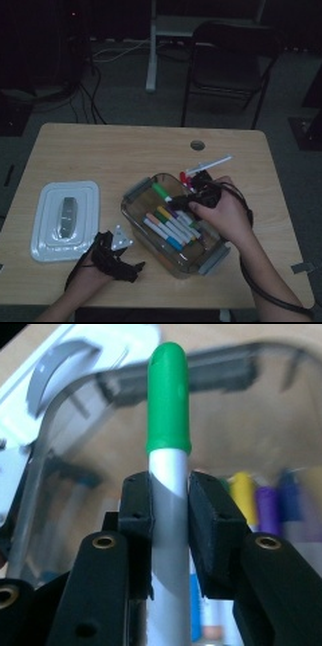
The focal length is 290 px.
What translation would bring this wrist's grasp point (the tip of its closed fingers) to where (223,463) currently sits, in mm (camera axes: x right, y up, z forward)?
(57, 27, 166)

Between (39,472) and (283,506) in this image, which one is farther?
(283,506)

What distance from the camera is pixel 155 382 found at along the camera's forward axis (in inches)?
4.67

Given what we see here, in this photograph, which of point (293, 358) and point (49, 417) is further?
point (49, 417)

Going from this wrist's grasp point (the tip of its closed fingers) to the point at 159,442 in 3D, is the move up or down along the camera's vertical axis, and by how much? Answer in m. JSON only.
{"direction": "up", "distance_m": 0.022}

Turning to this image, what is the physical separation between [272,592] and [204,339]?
34.3 cm

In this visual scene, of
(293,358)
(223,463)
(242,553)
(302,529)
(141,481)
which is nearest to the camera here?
(242,553)

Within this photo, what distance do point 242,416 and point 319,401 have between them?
69 mm

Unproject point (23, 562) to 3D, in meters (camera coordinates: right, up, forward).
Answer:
(-0.070, -0.039, 0.143)

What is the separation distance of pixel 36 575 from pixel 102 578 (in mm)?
111

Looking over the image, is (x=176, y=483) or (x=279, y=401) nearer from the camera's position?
(x=176, y=483)

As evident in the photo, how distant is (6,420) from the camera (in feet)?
1.22

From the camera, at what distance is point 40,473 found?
165mm

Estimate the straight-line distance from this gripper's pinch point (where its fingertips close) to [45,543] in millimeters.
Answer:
92

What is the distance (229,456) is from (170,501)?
190 mm

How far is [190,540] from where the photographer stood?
0.317 ft

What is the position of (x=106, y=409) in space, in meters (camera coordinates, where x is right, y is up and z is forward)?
(-0.039, 0.054, 0.204)

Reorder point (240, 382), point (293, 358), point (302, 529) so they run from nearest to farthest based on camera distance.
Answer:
point (293, 358) < point (240, 382) < point (302, 529)

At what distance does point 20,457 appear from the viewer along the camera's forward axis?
0.19 meters

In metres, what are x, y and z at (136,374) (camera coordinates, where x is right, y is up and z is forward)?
(-0.016, 0.070, 0.183)

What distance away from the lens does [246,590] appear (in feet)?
0.22

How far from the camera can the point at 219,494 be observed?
0.09 m

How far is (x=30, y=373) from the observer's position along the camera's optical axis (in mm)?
401

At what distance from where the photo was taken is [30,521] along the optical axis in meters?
0.15

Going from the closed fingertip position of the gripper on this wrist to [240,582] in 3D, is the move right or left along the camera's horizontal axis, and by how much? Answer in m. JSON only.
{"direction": "right", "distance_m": 0.018}

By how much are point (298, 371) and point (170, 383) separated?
8.5 centimetres

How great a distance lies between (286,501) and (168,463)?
0.17m
